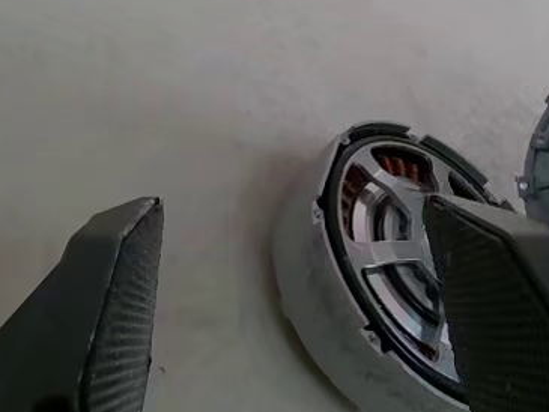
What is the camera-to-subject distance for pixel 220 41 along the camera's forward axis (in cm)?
21.7

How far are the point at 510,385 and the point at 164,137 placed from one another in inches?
4.98

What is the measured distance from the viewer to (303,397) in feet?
0.51

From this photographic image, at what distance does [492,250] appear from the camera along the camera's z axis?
80mm

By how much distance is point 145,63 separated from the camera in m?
0.19

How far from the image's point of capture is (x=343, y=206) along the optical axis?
165 mm

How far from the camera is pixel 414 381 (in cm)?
14.4

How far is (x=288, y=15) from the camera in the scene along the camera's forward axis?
251 millimetres

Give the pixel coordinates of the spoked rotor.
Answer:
(396, 233)

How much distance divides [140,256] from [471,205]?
5.2cm

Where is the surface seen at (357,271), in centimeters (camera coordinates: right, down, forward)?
(2.1, 1.6, 15.3)

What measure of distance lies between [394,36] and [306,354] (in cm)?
18.5

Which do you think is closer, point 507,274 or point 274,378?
point 507,274

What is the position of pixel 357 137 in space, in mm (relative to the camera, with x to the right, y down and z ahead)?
(26, -21, 187)

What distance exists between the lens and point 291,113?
218 mm

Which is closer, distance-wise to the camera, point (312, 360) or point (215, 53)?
point (312, 360)

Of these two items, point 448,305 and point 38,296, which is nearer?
point 38,296

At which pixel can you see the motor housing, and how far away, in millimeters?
(312, 280), 155 millimeters
